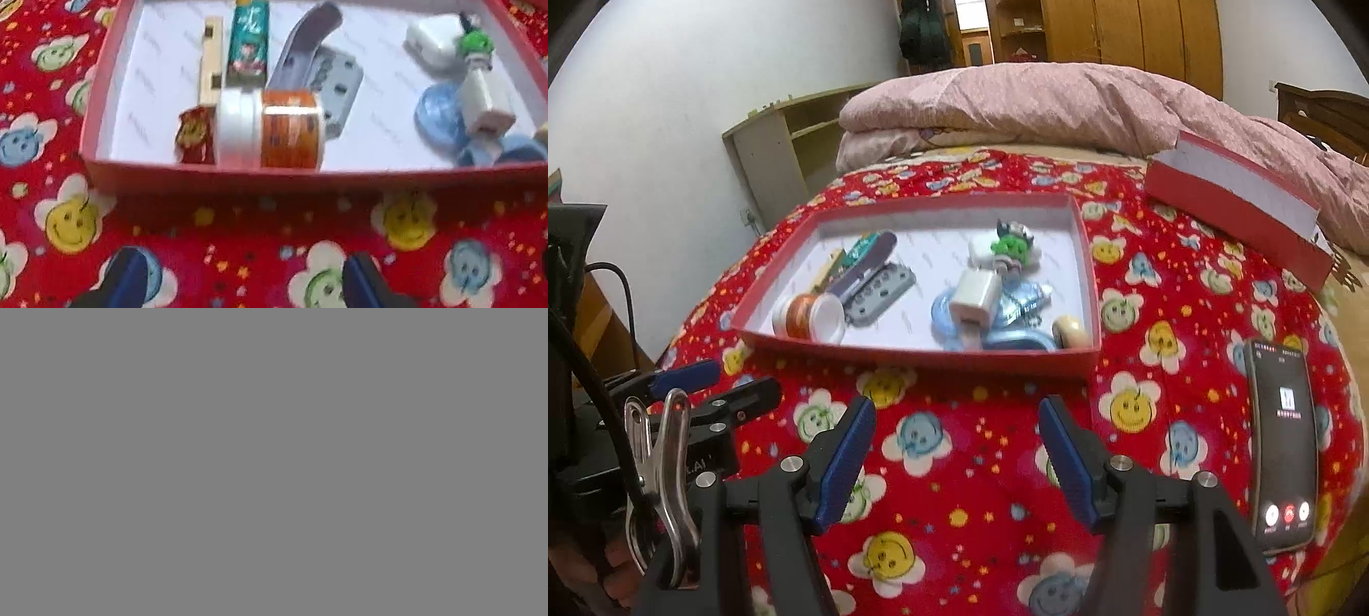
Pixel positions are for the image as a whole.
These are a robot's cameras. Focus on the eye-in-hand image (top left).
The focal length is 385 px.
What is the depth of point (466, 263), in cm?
16.2
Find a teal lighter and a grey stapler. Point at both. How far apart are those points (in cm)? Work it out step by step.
Teal lighter: at (248, 37), depth ≈ 22.2 cm
Grey stapler: at (307, 47), depth ≈ 21.4 cm
Offset across the image ≈ 3.5 cm
Depth offset = 22.2 - 21.4 = 0.8 cm
Distance = √(offset across the image² + depth offset²) = √(3.5² + 0.8²) = 3.6 cm
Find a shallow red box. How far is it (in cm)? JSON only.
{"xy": [321, 176], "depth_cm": 15.1}
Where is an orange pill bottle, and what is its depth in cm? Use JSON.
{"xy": [271, 131], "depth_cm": 15.1}
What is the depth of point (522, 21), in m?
0.30
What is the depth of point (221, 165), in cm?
15.5
